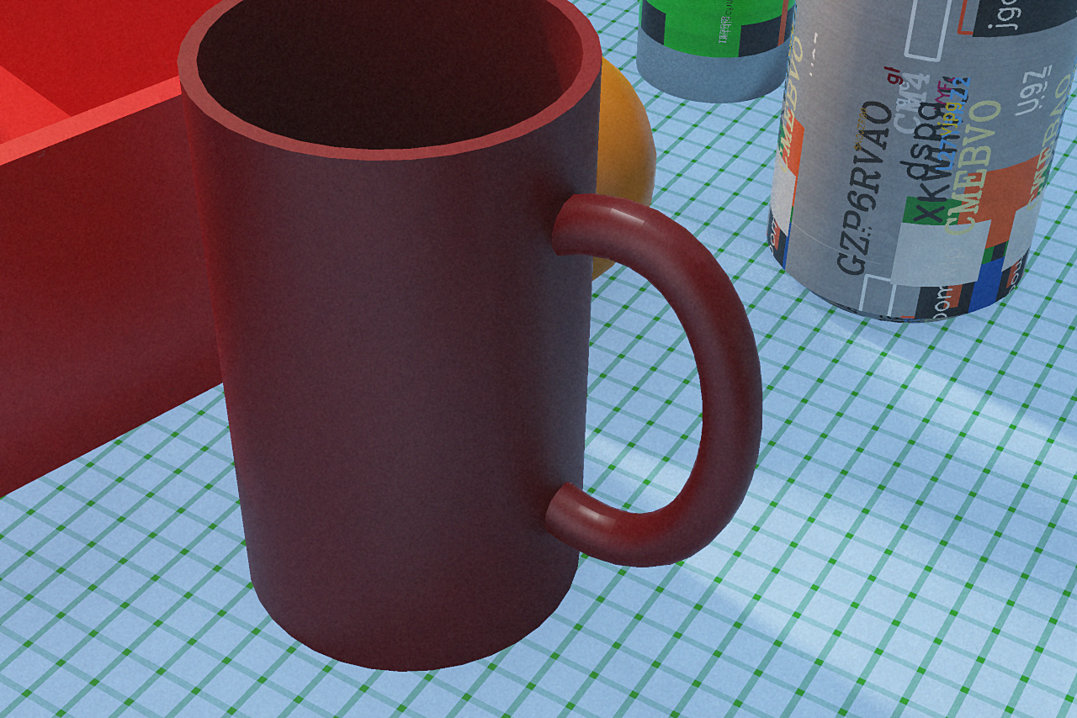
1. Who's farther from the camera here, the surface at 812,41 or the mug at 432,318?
The surface at 812,41
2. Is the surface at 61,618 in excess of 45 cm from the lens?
No
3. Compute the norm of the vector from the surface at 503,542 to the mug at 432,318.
6 cm
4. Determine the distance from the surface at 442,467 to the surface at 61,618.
9 cm
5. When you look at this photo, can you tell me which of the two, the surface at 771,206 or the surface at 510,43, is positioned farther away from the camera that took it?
The surface at 771,206
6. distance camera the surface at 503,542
29 cm
